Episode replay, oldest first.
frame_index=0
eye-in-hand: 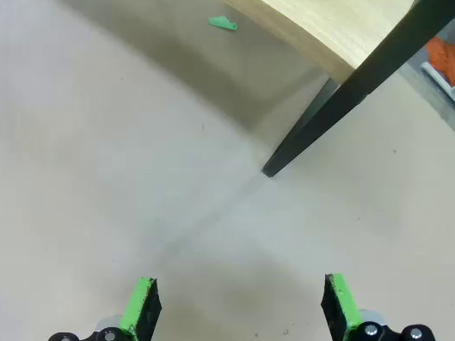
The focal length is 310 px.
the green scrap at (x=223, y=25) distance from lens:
29 centimetres
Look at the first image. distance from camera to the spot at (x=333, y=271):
26 centimetres
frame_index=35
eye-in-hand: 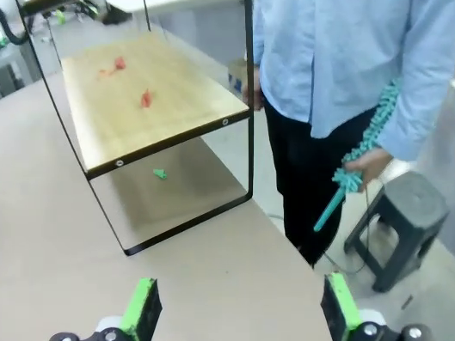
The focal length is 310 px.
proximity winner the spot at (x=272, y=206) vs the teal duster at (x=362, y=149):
The teal duster at (x=362, y=149)
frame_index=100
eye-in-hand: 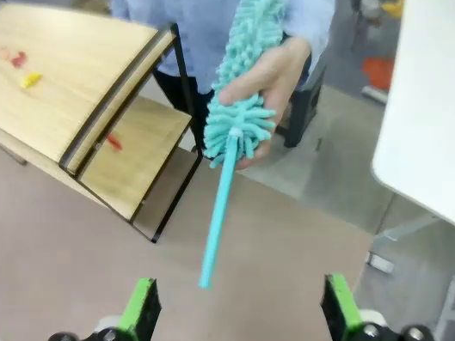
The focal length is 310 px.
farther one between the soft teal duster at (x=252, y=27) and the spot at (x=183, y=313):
The spot at (x=183, y=313)
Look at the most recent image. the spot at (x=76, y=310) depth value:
52 centimetres
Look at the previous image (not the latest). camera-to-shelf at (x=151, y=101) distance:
39 centimetres
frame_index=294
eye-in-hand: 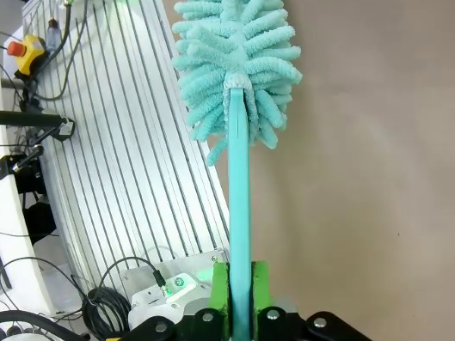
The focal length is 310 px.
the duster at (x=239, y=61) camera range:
14 centimetres
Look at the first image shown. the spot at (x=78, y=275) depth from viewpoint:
23 centimetres
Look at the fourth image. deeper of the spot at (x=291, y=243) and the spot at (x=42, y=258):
The spot at (x=42, y=258)
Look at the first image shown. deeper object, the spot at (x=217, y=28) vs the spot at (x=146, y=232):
The spot at (x=217, y=28)
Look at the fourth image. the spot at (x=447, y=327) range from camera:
26 centimetres
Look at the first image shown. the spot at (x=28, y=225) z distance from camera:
23 centimetres
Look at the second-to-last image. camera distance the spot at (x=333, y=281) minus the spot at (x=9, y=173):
-52 centimetres
